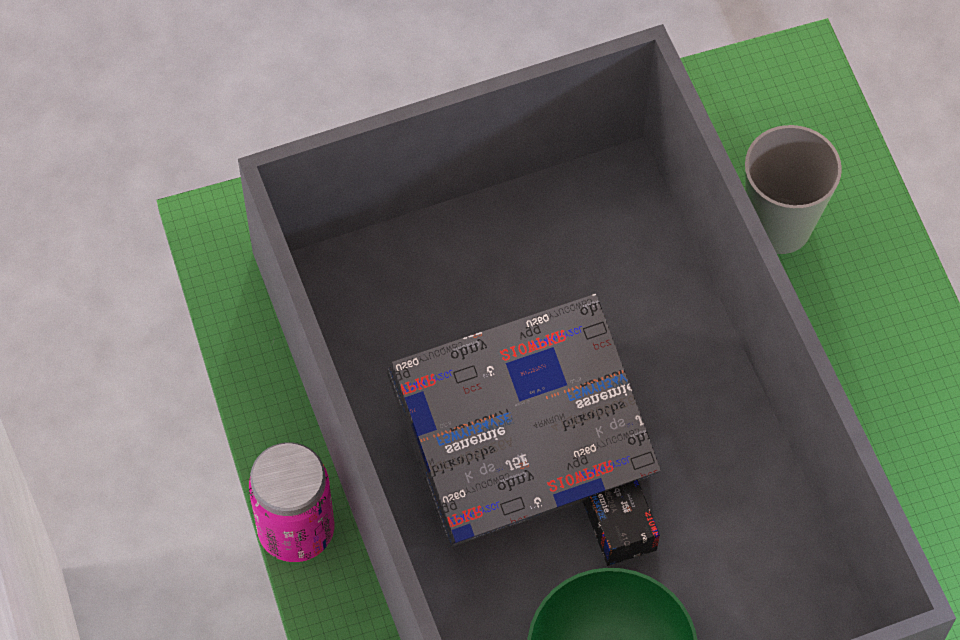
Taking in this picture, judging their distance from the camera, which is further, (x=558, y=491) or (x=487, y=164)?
(x=487, y=164)

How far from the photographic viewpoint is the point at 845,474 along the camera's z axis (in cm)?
202.9

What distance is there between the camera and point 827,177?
86.73 inches

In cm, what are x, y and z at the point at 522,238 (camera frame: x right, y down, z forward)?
(4.0, -7.6, 225.7)

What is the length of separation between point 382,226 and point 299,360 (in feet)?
0.590

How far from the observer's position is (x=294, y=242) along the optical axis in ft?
7.338

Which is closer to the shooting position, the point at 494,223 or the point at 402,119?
the point at 402,119

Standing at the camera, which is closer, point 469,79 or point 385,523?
point 385,523

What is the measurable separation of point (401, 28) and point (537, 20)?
0.619 ft

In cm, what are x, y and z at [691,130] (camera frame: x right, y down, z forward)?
(18.7, -16.8, 214.1)

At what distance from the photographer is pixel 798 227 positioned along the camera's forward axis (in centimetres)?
219.6

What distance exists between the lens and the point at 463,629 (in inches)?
81.97

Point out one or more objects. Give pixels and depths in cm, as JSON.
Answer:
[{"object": "jar", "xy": [291, 502], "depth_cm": 201.1}, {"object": "box", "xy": [522, 420], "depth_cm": 208.6}]

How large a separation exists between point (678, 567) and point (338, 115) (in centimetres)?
132.2

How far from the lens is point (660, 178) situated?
7.503ft

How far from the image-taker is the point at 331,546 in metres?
2.119

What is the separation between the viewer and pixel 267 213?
6.809 ft

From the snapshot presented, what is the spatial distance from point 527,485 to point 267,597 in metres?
0.959
